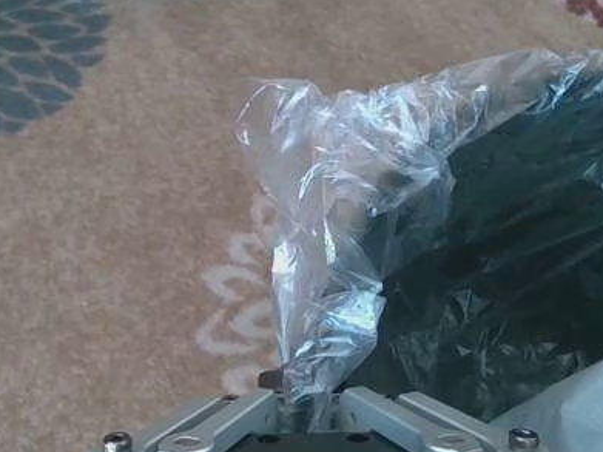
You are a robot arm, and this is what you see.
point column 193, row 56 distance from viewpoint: 0.705 m
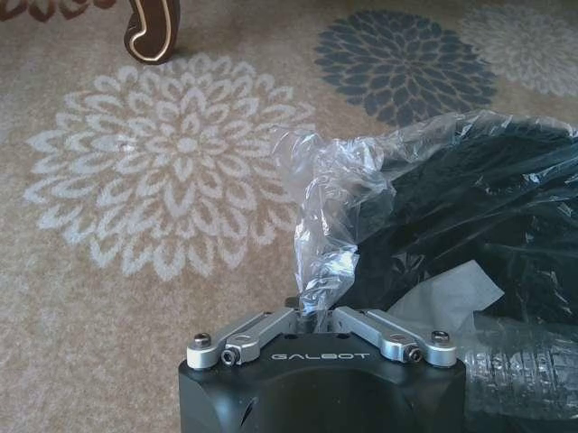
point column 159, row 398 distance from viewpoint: 0.388 m
